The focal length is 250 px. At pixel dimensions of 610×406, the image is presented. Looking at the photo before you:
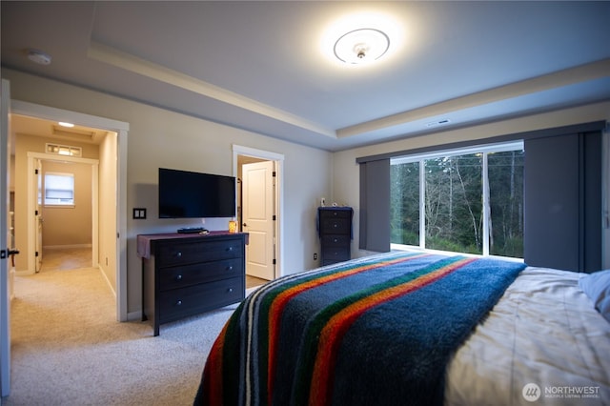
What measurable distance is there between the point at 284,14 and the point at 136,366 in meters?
2.75

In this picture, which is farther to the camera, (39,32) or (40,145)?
(40,145)

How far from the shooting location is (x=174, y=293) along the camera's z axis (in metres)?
2.51

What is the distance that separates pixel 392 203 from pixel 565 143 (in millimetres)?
2162

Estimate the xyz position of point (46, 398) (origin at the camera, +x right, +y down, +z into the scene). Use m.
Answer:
(-1.63, 1.23, 1.60)

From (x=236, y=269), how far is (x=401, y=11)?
2.80m

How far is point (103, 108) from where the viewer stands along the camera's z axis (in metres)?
2.55

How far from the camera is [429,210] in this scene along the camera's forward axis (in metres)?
4.00

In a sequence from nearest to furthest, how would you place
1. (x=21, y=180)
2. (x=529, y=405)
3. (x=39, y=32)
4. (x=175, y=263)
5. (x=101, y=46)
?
(x=529, y=405) < (x=39, y=32) < (x=101, y=46) < (x=175, y=263) < (x=21, y=180)

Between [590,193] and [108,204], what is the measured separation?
6.15 m

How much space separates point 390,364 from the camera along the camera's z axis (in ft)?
2.54

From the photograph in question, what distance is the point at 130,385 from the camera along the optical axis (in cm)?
173

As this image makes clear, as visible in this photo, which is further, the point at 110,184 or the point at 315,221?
the point at 315,221

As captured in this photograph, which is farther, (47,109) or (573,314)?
(47,109)

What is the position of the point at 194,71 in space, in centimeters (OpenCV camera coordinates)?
(-102, -123, 237)

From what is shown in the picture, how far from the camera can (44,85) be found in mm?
2258

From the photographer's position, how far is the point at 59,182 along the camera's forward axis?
6789mm

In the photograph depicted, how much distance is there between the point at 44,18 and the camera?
1.57 m

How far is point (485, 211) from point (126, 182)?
4409 millimetres

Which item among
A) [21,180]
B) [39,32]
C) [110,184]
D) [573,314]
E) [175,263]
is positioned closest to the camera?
[573,314]

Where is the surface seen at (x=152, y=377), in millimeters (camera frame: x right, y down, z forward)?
(-1086, 1250, 1818)

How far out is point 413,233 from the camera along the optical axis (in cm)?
415

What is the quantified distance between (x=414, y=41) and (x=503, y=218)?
2680 millimetres
